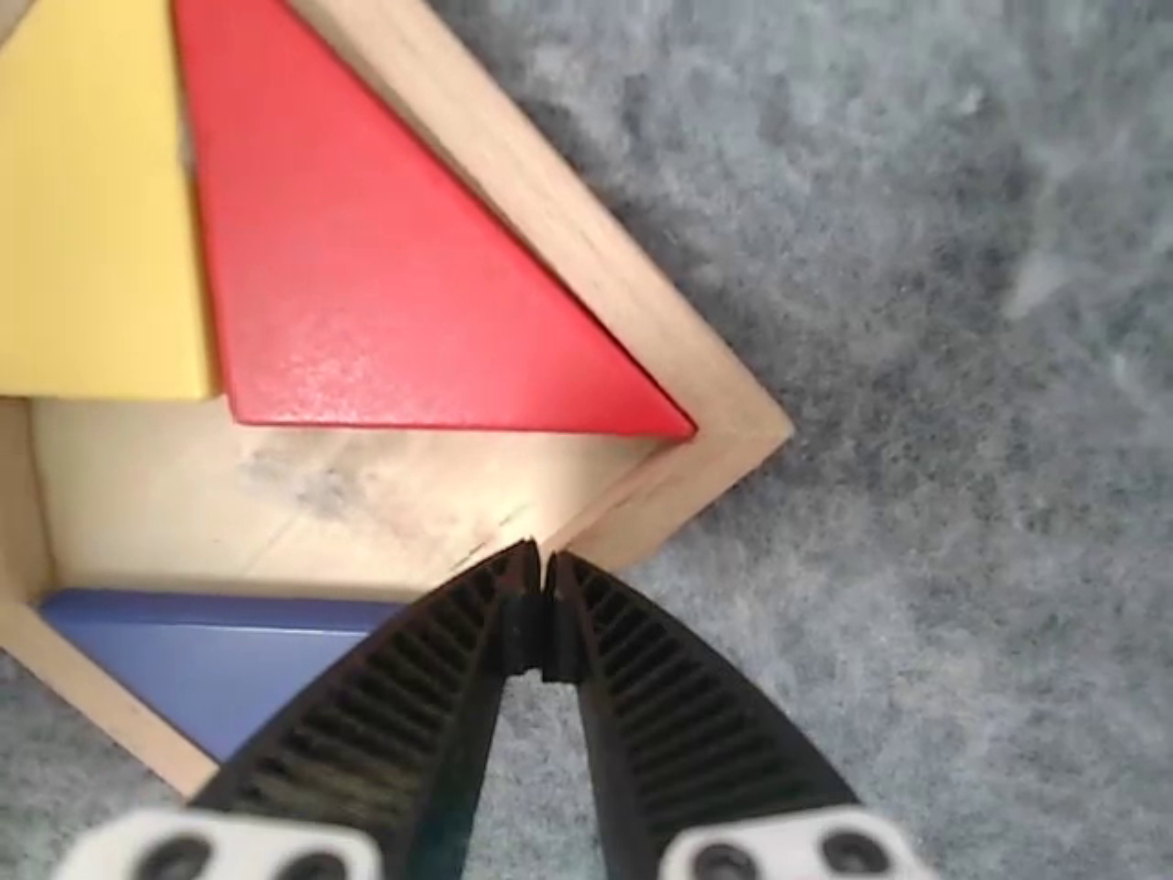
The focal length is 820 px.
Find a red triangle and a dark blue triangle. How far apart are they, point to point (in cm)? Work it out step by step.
Red triangle: at (387, 275), depth ≈ 11.6 cm
Dark blue triangle: at (202, 649), depth ≈ 13.9 cm
Difference across the image ≈ 6.9 cm
Depth difference = 13.9 - 11.6 = 2.3 cm
Straight-line distance = √(difference across the image² + depth difference²) = √(6.9² + 2.3²) = 7.3 cm
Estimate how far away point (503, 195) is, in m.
0.11
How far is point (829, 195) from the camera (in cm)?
11.9
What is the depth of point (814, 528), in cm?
13.5
